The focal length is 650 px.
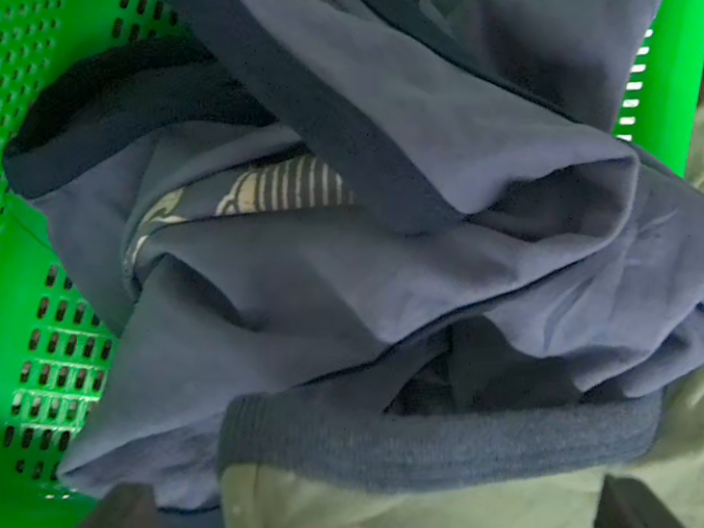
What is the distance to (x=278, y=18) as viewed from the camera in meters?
0.187

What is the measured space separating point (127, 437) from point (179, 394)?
2.1 centimetres

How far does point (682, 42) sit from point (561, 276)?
136 mm

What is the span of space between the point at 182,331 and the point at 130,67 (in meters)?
0.110

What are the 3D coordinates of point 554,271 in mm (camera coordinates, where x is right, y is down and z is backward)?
(56, 1, -180)

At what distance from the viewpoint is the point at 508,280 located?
176 mm

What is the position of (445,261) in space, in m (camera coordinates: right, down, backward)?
(0.026, -0.002, -0.181)

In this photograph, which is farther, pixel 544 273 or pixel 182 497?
pixel 182 497

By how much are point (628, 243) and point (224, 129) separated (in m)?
0.134

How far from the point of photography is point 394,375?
18.1 centimetres

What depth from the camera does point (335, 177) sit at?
0.194 meters

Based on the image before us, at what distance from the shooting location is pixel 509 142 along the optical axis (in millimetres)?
177

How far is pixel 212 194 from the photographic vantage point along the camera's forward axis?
0.198 m

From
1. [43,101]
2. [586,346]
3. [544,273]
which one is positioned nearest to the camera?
[544,273]

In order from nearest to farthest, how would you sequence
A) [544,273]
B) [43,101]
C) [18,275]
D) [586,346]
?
[544,273] → [586,346] → [43,101] → [18,275]

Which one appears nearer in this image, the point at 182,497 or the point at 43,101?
the point at 182,497

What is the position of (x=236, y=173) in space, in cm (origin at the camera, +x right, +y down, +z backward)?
(-3.6, -2.7, -20.2)

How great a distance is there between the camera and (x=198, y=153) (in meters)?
0.211

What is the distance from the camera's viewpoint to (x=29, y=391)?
26.4 centimetres

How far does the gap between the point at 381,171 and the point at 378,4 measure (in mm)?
68

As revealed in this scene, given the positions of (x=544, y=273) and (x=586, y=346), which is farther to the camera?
(x=586, y=346)

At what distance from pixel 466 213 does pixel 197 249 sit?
0.078 metres

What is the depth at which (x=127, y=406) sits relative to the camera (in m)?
0.193
